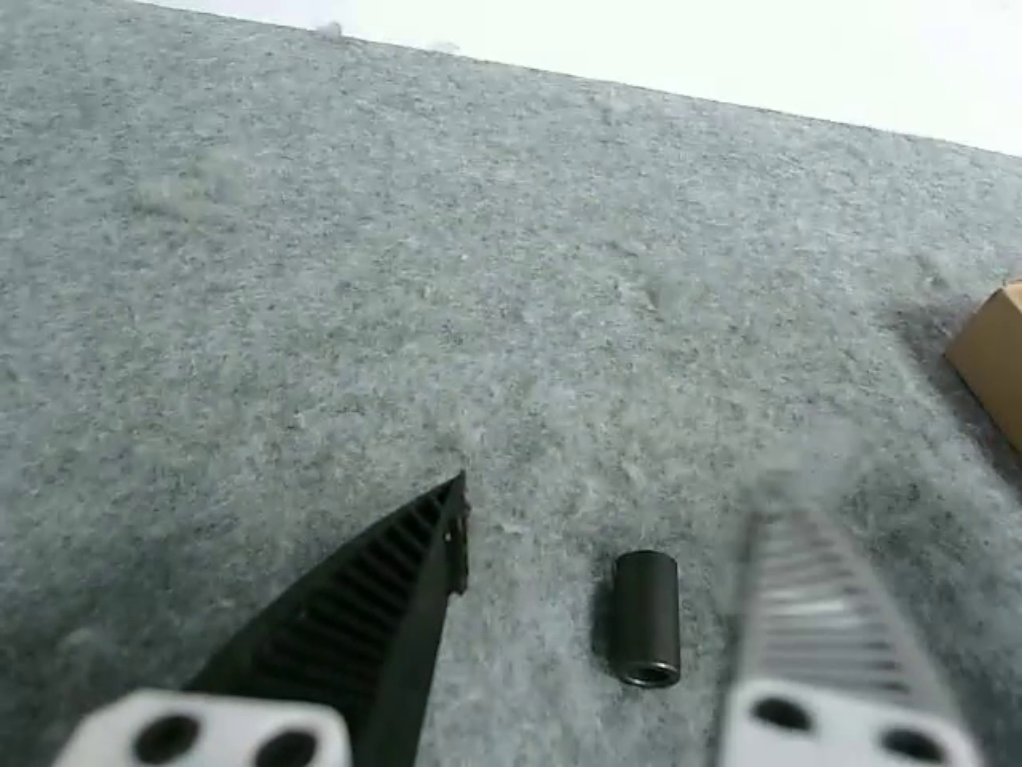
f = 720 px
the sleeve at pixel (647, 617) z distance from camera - 190 mm
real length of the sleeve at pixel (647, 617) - 36 mm
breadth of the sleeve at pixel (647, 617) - 18 mm
